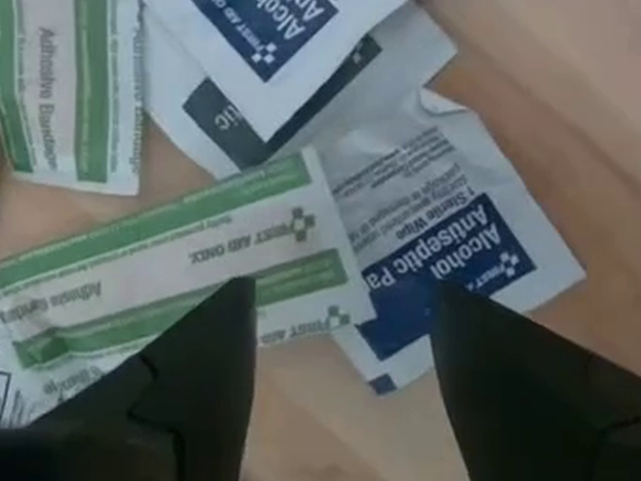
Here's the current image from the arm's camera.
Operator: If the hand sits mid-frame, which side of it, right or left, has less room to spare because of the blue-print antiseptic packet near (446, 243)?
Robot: right
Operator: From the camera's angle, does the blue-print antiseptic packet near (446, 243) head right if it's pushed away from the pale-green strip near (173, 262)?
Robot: yes
